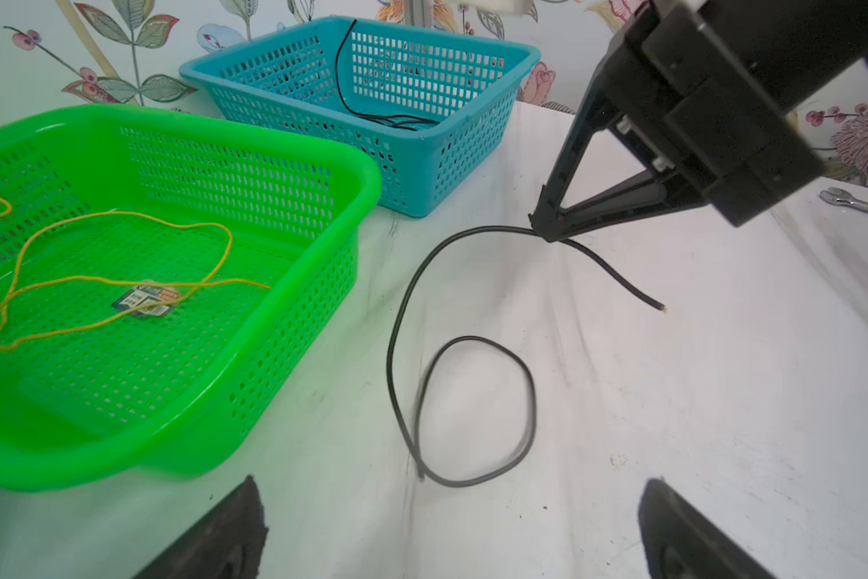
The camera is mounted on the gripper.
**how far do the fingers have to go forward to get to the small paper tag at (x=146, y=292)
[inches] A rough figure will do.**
Roughly 9 inches.

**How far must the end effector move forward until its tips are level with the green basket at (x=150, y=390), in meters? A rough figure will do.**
Roughly 0.15 meters.

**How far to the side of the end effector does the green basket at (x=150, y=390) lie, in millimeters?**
212 millimeters left, approximately.

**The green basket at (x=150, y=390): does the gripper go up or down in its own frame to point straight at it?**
Move the gripper down.

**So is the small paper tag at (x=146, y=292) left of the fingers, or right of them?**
From what I can see, left.

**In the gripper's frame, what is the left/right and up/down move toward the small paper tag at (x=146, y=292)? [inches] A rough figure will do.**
It's 10 inches left and 3 inches down.

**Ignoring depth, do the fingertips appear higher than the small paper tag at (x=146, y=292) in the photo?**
No.

